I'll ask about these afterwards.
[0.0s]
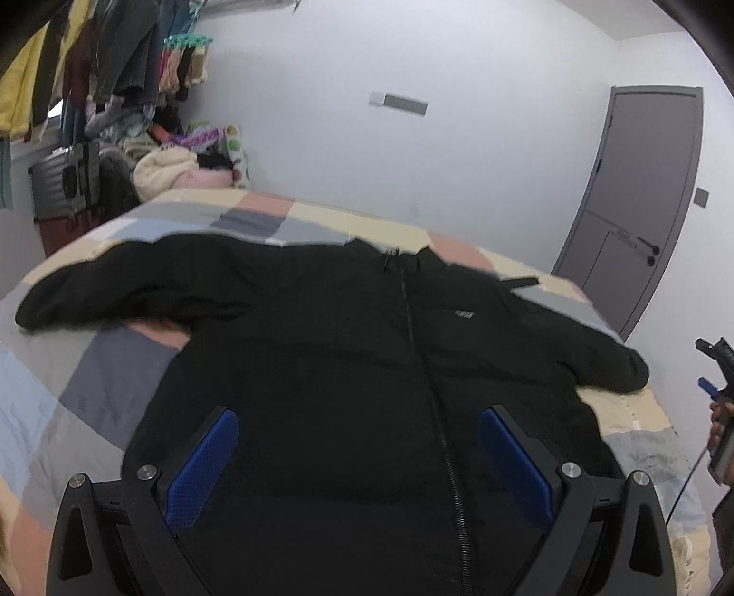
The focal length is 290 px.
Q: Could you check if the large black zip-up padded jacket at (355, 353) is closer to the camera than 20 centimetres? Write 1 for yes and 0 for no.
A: 0
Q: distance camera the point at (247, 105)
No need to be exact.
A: Around 151 centimetres
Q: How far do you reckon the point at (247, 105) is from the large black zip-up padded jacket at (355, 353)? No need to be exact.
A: Around 194 centimetres
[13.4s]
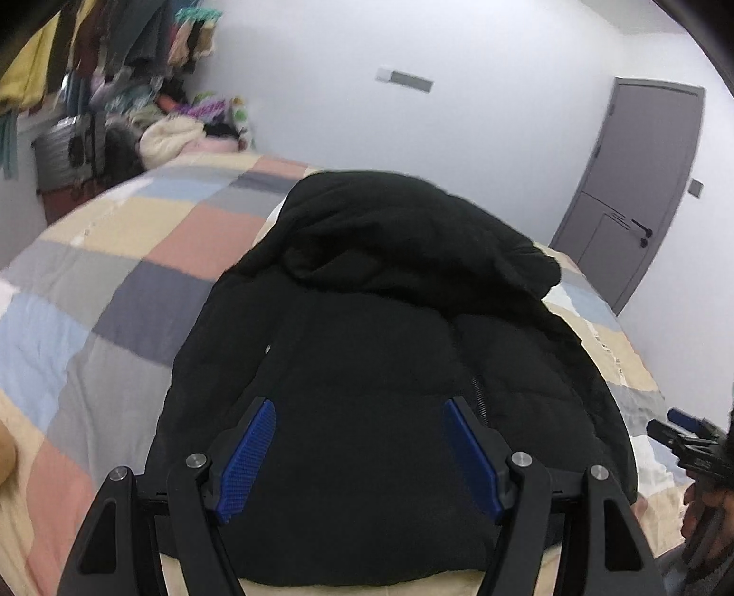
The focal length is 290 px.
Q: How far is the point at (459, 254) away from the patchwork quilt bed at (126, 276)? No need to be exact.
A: Around 48 centimetres
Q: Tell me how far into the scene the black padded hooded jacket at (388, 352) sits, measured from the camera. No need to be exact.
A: Around 29 centimetres
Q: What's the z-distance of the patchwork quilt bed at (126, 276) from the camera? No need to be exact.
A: Around 33 centimetres
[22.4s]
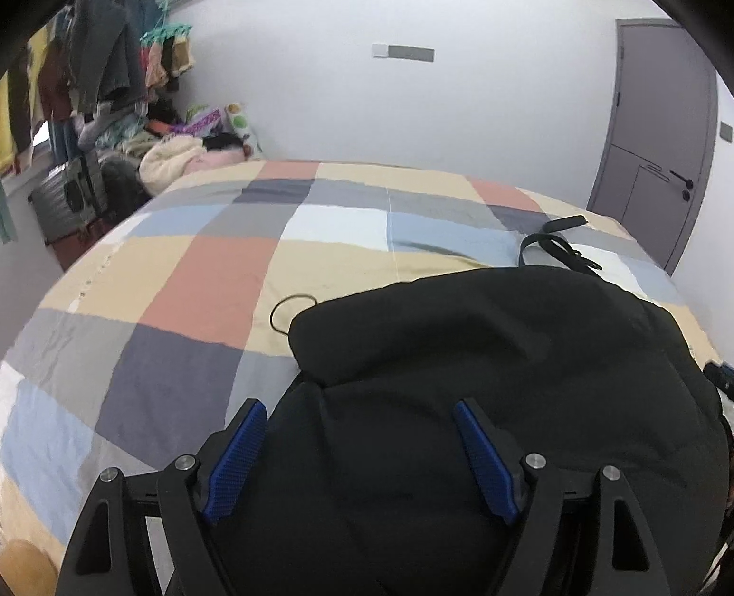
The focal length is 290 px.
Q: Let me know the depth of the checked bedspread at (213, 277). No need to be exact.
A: Around 40 centimetres
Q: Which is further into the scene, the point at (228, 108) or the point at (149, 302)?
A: The point at (228, 108)
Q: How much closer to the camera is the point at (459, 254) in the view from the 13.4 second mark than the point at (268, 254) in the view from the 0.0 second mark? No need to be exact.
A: 11 centimetres
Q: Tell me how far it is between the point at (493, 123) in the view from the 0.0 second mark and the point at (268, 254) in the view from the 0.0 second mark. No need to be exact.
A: Around 170 centimetres
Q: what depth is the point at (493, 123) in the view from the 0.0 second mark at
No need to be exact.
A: Around 145 centimetres
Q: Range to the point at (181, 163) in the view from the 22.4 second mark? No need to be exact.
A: Around 128 centimetres
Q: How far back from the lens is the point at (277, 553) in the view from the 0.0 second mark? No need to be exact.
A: Around 13 centimetres
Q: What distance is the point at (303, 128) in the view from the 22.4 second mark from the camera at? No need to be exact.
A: Around 157 centimetres
